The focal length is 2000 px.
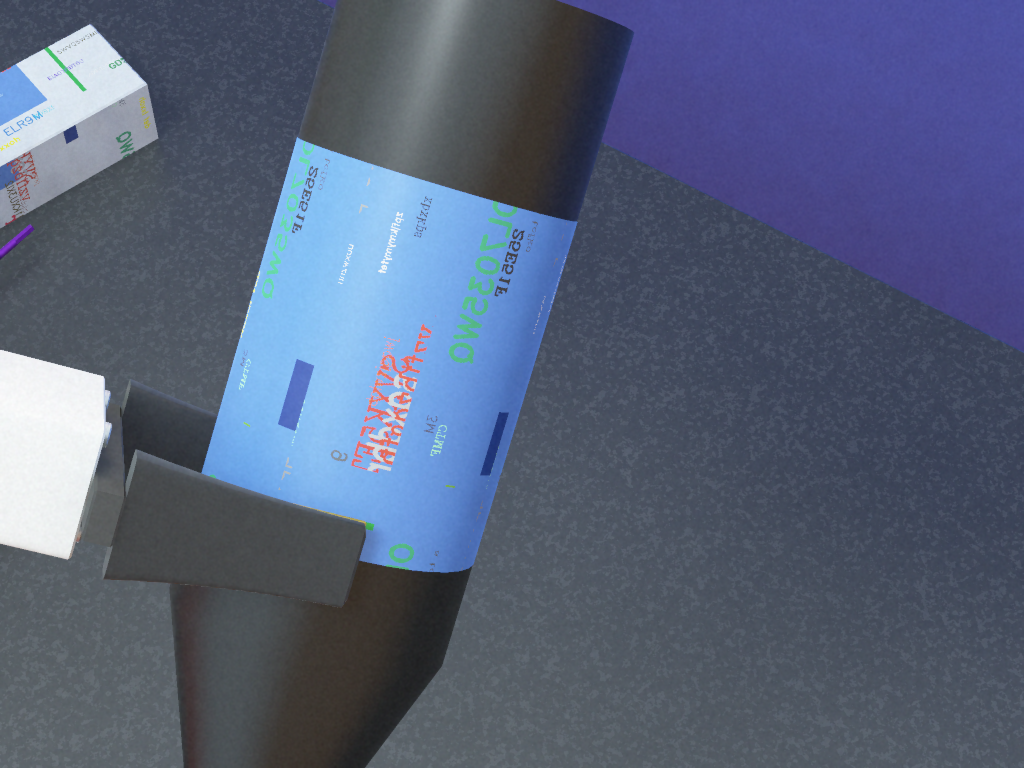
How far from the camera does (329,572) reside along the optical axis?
387 millimetres

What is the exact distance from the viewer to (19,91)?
84.1cm

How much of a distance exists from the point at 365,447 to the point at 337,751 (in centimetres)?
6.6

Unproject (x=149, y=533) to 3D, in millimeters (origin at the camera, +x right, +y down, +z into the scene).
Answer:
(-67, 28, 373)

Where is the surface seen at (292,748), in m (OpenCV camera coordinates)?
(-0.044, 0.074, 0.405)

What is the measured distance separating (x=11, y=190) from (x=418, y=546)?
19.26 inches

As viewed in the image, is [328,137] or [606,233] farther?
[606,233]

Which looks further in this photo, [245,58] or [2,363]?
[245,58]

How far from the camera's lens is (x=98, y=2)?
919 mm

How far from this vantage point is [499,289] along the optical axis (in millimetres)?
392

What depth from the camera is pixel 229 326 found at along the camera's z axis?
2.696 feet

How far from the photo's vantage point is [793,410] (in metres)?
0.80

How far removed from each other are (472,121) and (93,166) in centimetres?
50.8

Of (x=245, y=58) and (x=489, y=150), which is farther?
(x=245, y=58)

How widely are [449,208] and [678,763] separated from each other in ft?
1.26

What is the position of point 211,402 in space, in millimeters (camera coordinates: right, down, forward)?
(-120, 7, 802)

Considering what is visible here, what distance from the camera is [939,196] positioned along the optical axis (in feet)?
3.21

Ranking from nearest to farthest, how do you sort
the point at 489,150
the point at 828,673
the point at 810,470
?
the point at 489,150
the point at 828,673
the point at 810,470

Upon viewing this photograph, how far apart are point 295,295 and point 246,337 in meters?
0.02

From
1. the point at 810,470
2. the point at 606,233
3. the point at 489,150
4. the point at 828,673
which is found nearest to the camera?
the point at 489,150

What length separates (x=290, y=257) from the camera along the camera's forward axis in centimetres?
39.6

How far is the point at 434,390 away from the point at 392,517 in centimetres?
2.7

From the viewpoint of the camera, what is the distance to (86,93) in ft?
2.76
